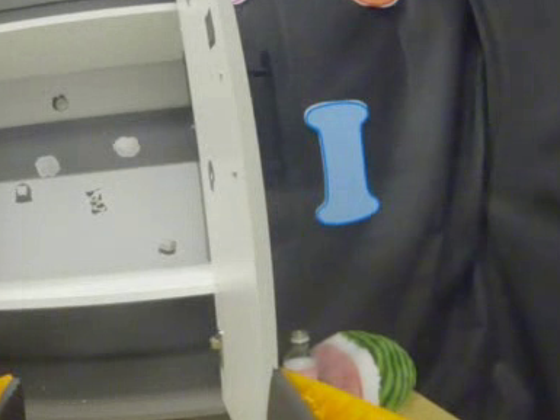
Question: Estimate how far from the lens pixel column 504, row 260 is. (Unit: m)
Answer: Approximately 1.104 m.

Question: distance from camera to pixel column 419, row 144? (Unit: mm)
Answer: The depth is 1091 mm.

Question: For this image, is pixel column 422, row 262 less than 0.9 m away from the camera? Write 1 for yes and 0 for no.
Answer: 0

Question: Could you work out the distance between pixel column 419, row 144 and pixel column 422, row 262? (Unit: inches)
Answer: Around 12.6 in.

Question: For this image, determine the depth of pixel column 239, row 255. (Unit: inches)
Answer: Close to 16.8 in.

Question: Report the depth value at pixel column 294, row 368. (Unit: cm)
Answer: Around 80.6 cm.

